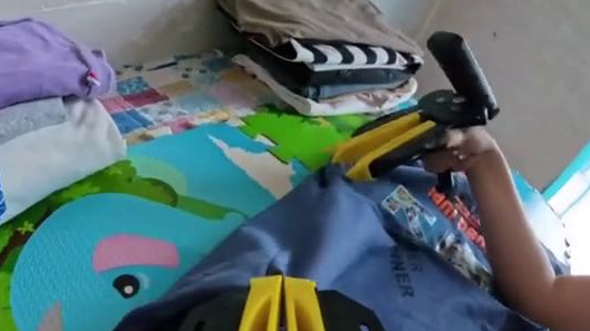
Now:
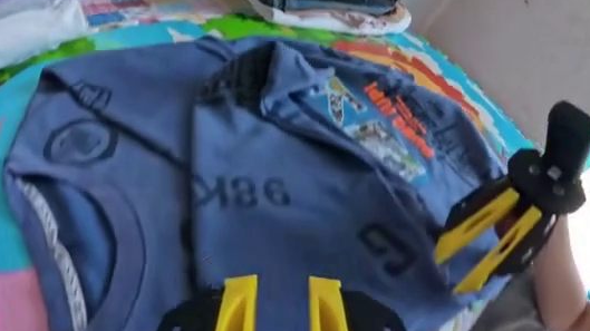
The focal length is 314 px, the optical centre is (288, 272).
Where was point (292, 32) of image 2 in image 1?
[330, 124]
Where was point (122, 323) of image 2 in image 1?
out of view
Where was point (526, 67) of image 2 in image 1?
[502, 98]
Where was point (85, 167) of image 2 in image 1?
out of view
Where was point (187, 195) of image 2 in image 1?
out of view
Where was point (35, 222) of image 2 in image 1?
out of view
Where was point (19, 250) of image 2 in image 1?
out of view
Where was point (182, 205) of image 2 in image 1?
out of view
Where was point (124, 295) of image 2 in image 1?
out of view
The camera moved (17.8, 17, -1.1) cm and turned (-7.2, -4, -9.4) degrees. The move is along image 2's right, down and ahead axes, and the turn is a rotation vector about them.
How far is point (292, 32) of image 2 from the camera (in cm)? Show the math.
Match in image 1: (330, 124)
Lens distortion: too large to triangulate
Depth ≈ 58.5 cm
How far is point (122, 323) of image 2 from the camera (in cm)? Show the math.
Match in image 1: out of view, so can't triangulate
Depth ≈ 23.5 cm
